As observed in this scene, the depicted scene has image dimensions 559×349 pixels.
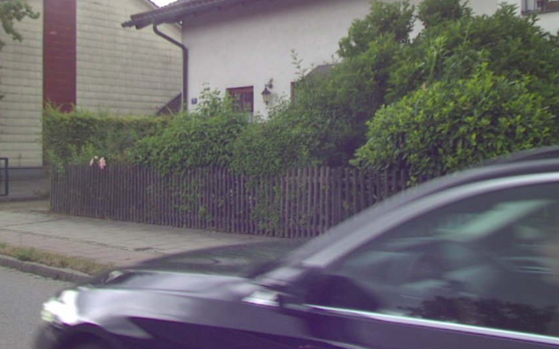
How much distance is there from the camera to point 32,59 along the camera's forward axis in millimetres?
24902

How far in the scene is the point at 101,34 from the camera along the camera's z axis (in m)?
27.3

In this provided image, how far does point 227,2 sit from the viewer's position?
14701mm

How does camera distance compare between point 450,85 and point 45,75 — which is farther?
point 45,75

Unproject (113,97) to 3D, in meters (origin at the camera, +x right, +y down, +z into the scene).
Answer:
(-7.13, -3.24, 27.86)

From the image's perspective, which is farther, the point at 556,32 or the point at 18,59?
the point at 18,59

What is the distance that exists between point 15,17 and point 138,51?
7.83 metres

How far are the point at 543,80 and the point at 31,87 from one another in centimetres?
2088

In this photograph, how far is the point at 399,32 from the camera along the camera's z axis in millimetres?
10059

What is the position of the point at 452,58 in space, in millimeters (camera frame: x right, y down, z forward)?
(2236, -1475, 8643)

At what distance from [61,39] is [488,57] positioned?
21.2 metres

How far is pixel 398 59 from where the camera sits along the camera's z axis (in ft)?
30.1

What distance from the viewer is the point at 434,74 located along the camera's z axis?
8.69 m

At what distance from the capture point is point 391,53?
9.39m

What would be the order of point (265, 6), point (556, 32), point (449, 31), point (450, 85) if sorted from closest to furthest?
point (450, 85), point (449, 31), point (556, 32), point (265, 6)

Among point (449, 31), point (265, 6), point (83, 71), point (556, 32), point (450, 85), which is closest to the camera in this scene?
point (450, 85)

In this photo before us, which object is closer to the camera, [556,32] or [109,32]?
[556,32]

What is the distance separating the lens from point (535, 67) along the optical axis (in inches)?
352

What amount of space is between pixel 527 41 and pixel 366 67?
2.22m

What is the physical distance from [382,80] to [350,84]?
0.53m

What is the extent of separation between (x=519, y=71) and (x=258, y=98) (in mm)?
7179

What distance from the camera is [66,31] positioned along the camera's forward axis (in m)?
26.0

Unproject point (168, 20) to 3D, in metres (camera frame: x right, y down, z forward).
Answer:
(-2.93, -3.95, 17.04)
